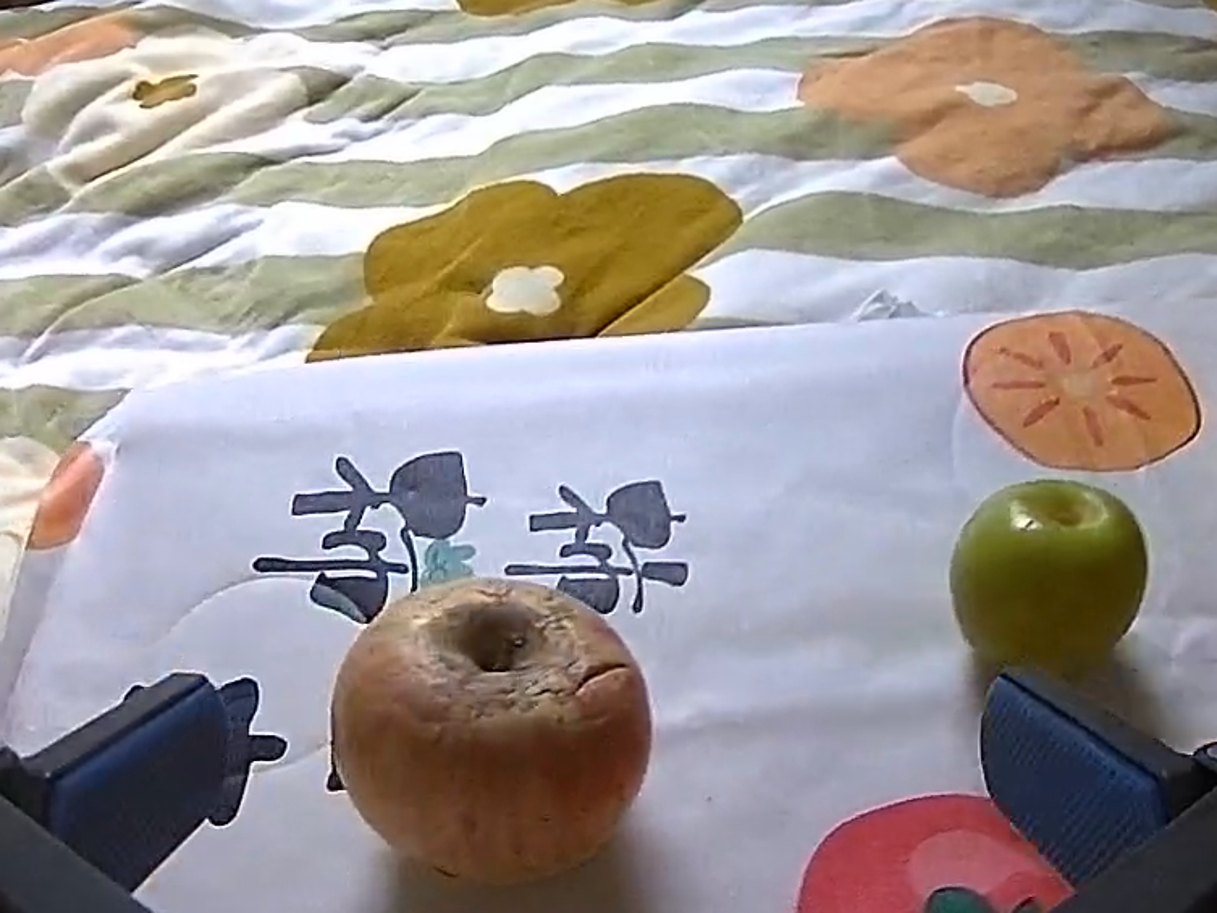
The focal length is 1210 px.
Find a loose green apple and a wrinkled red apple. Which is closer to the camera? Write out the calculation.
Loose green apple: pixel (1048, 572), depth ≈ 28.4 cm
Wrinkled red apple: pixel (490, 734), depth ≈ 24.2 cm
Compare the depths: 24.2 < 28.4
Closer to the camera: wrinkled red apple
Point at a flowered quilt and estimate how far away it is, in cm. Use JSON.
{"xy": [624, 133], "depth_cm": 89.0}
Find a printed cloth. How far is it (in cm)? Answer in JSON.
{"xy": [786, 456], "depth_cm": 38.3}
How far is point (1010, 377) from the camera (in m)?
0.401
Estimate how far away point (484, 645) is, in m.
0.266
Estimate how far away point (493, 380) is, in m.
0.424
